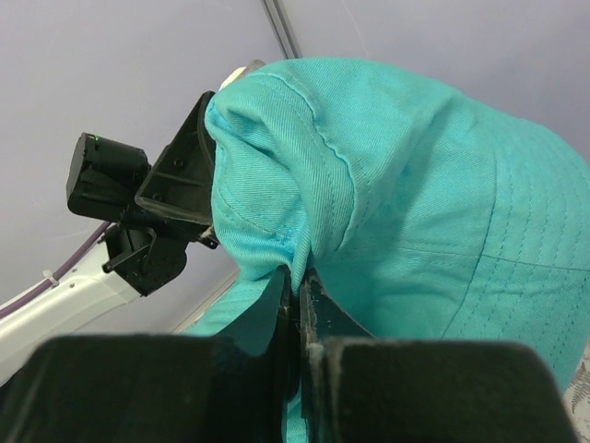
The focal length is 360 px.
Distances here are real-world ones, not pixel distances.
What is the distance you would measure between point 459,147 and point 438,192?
2.4 cm

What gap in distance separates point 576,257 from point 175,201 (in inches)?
8.88

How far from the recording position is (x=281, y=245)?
0.434 feet

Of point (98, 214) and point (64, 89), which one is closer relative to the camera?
point (98, 214)

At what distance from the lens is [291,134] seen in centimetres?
12.5

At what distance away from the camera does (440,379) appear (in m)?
0.032

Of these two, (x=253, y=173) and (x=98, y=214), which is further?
(x=98, y=214)

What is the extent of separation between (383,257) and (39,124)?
26.17 inches

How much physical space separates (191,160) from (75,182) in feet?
0.381

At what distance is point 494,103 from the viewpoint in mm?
527

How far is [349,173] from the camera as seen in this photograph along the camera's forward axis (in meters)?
0.126

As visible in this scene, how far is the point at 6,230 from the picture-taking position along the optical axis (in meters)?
0.621

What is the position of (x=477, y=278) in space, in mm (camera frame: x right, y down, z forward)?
(76, 22, 153)

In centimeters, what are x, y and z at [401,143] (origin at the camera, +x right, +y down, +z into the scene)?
(4.0, -3.2, 13.9)

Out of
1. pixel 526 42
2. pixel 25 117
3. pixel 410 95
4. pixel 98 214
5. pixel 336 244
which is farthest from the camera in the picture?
pixel 25 117

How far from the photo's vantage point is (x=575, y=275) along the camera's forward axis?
14.9 centimetres

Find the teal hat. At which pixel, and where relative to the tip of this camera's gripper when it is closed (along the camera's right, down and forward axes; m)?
(434, 203), offset (0.057, -0.028, 0.001)

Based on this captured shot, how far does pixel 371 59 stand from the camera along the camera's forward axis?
655 mm
